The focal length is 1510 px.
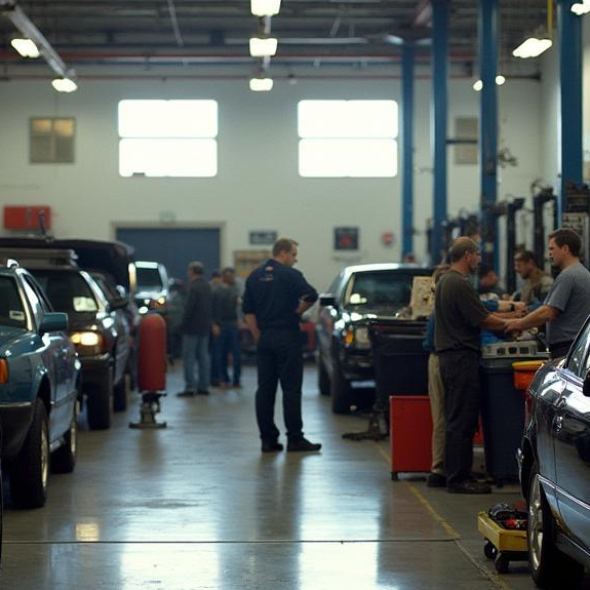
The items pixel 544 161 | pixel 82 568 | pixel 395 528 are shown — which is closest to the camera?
pixel 82 568

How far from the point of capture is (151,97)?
34347mm

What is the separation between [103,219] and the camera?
3410 centimetres

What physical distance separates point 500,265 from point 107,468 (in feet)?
42.0

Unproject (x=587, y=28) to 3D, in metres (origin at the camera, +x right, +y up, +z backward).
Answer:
(5.34, 4.87, -27.62)

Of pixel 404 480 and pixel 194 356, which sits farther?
pixel 194 356

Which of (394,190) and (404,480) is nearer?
(404,480)

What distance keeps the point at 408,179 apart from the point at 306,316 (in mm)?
4021

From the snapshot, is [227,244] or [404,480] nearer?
[404,480]

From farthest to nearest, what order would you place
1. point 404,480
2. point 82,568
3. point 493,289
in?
1. point 493,289
2. point 404,480
3. point 82,568

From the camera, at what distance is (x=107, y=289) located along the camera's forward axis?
719 inches

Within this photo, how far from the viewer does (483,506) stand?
10147 mm

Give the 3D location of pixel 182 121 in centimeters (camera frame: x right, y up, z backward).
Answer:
(-257, 396, -3439)

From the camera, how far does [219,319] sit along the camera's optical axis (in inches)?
911

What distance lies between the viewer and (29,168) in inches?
1343

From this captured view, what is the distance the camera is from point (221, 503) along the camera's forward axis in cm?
1040

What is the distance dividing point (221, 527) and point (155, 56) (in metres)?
23.7

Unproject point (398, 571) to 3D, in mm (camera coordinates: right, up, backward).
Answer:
(537, -1432, -7828)

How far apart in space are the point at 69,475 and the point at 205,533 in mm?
3104

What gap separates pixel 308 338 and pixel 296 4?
6.55 m

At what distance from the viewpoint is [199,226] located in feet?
113

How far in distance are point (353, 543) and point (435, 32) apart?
63.2 ft

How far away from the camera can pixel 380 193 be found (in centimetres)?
3435
